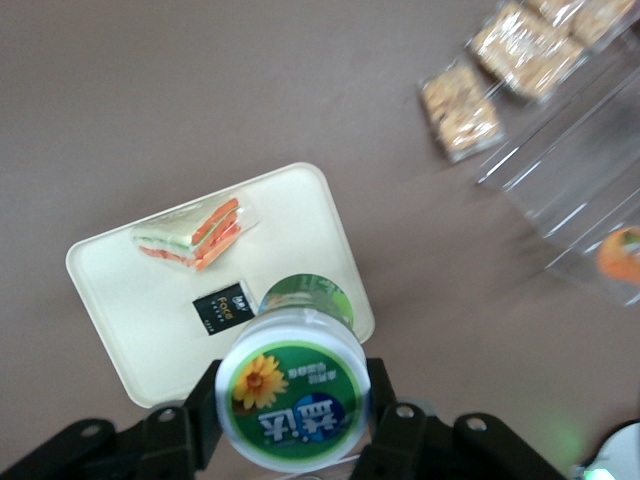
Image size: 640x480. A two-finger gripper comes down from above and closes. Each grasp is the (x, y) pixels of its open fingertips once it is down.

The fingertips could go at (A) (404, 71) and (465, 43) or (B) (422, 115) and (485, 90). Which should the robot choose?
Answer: B

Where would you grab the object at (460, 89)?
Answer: [[424, 125], [490, 96]]

